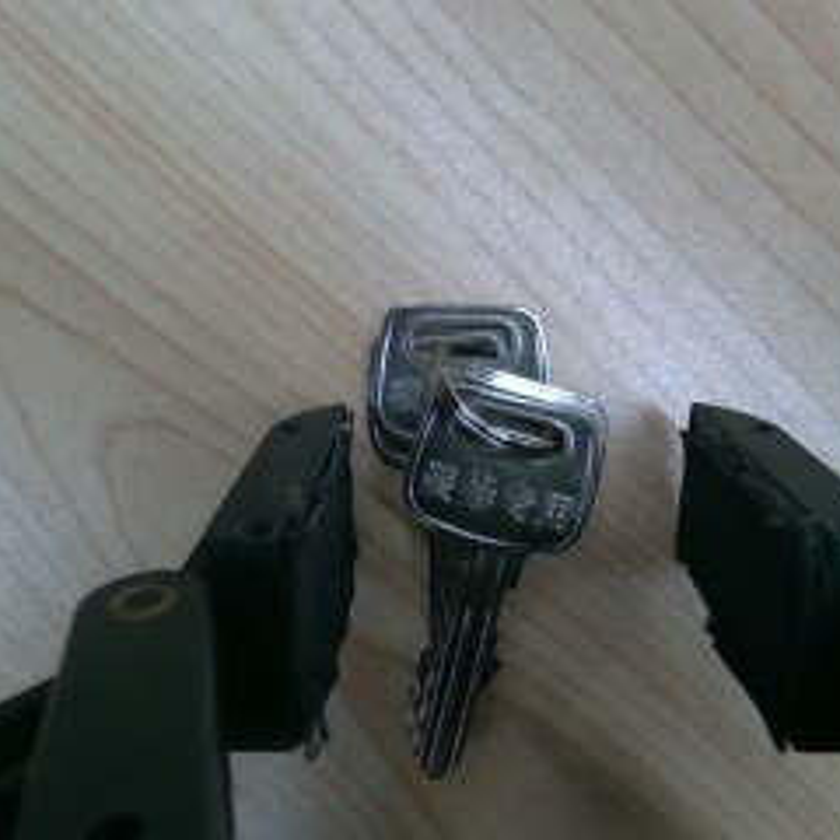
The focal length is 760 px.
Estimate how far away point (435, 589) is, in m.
0.103
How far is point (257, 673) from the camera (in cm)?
6.9
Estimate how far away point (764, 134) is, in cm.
11.2
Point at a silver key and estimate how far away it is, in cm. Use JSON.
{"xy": [498, 491], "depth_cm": 9.8}
